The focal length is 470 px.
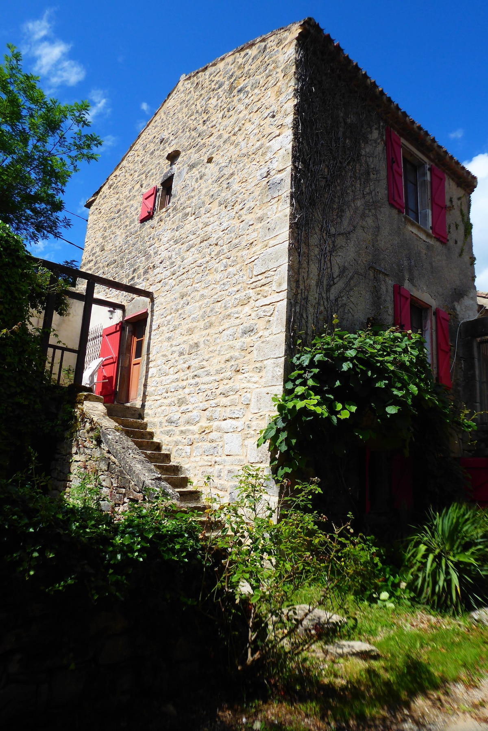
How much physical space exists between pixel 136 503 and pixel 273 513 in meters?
1.65

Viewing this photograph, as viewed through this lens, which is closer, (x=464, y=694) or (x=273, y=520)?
(x=464, y=694)

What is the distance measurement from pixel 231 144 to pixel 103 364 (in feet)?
14.4

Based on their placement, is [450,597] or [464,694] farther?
[450,597]

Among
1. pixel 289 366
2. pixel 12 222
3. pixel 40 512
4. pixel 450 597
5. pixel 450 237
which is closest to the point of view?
pixel 40 512

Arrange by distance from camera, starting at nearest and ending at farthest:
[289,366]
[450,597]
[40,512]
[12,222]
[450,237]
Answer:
[40,512], [450,597], [289,366], [450,237], [12,222]

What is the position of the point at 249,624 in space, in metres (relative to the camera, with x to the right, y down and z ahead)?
(0.03, 1.66, 3.01)

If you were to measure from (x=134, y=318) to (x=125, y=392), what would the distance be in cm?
131

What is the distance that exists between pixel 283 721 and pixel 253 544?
941 mm

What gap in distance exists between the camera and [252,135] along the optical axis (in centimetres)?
638

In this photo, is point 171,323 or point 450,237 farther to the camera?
point 450,237

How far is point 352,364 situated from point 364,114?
14.1 feet

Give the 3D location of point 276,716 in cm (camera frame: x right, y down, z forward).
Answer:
(18, 193, 258)

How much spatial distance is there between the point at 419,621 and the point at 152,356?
5168 millimetres

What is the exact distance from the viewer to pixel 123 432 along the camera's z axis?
5664 millimetres

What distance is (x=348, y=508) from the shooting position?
5.46 m

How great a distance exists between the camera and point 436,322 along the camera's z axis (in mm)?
7652

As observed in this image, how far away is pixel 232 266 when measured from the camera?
6.19 meters

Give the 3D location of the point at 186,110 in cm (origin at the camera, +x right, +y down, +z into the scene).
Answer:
(-100, -444, 818)

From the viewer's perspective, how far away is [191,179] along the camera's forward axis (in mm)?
7590

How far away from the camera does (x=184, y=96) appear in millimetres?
8344

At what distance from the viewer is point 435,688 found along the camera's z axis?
2.97m

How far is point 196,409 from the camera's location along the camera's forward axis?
6273mm
